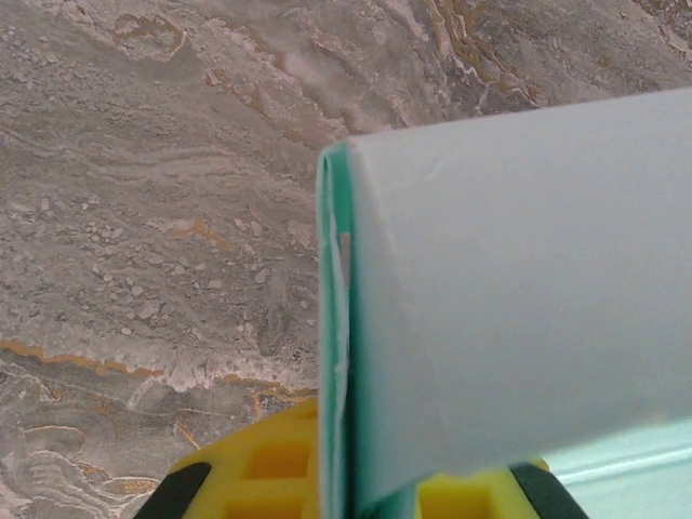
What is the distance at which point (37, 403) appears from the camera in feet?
0.422

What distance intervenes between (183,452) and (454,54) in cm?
18.6

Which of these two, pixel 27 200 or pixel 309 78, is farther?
pixel 309 78

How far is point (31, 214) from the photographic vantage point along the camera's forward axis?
0.131 m

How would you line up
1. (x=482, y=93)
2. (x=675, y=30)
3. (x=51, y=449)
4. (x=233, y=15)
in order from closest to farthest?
1. (x=51, y=449)
2. (x=233, y=15)
3. (x=482, y=93)
4. (x=675, y=30)

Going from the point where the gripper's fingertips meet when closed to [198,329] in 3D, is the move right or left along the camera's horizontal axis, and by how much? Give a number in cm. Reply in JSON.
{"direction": "left", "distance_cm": 5.3}

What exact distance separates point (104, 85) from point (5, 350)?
8.9 centimetres

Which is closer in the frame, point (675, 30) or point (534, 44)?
point (534, 44)

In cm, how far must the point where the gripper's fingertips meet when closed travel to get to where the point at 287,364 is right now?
6.4

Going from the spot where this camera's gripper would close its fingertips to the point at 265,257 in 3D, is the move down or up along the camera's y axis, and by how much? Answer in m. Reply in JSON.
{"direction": "up", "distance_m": 0.036}

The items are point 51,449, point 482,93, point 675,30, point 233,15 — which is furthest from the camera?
point 675,30

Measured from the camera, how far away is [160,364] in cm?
13.9

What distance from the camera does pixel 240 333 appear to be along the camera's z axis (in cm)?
14.7

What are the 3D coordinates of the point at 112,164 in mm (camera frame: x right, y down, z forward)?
(-78, -31, 139)

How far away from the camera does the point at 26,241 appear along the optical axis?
130 mm

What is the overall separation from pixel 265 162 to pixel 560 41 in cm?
15.2

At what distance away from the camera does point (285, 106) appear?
0.157m

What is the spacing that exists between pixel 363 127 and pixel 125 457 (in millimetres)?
142

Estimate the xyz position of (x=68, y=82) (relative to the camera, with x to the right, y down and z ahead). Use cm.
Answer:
(-9.2, -5.8, 13.6)

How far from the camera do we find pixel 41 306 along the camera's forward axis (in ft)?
0.428

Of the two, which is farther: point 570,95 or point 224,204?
point 570,95

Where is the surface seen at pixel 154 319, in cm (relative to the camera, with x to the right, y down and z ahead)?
(-6.5, 2.0, 14.0)

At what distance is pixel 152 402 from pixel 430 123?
0.146 m

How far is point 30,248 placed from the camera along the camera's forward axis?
13.0cm

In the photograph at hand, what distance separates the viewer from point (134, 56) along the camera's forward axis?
14.2 centimetres

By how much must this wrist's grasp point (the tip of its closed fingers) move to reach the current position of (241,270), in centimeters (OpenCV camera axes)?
(-4.0, -3.1, 5.6)
